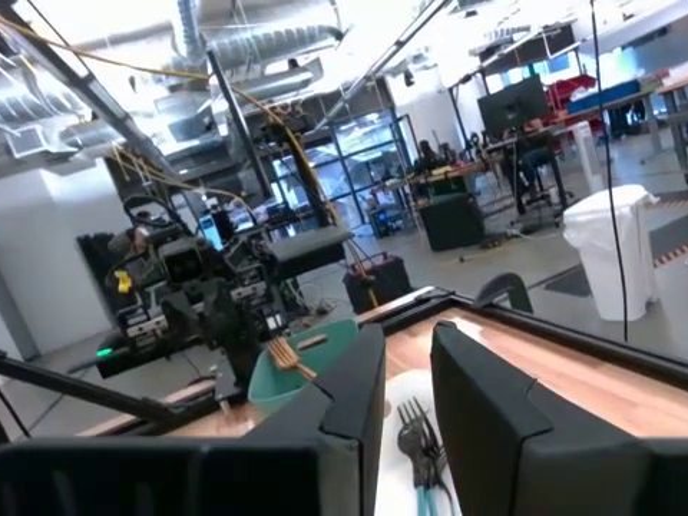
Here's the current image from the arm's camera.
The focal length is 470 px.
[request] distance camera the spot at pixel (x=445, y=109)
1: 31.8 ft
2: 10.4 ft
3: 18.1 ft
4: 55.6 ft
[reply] 3
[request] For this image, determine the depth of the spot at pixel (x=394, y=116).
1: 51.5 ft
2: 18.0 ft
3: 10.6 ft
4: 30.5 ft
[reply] 2
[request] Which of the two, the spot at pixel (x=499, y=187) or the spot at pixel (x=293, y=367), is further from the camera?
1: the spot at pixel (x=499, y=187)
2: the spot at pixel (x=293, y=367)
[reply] 1
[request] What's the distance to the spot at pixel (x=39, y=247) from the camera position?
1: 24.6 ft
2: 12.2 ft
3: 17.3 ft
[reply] 3
